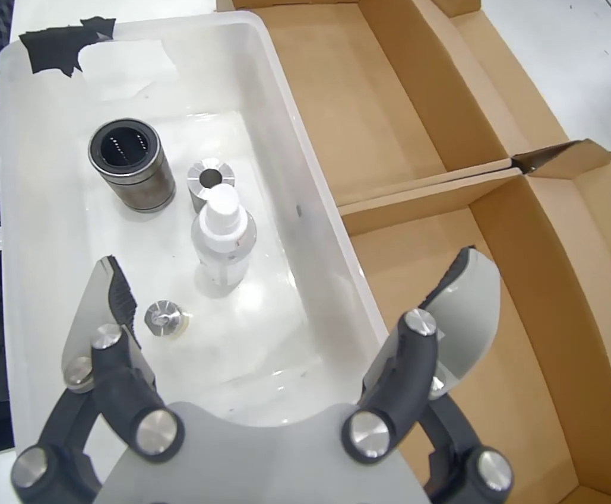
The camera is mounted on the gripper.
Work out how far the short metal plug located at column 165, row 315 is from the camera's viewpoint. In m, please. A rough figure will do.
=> 0.19 m from the camera.
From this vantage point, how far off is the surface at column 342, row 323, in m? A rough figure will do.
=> 0.21 m or so.
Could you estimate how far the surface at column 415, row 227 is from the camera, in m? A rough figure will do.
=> The camera is 0.31 m from the surface at column 415, row 227.
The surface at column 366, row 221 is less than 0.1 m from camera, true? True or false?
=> False.
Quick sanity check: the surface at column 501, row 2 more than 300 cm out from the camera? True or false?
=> False.
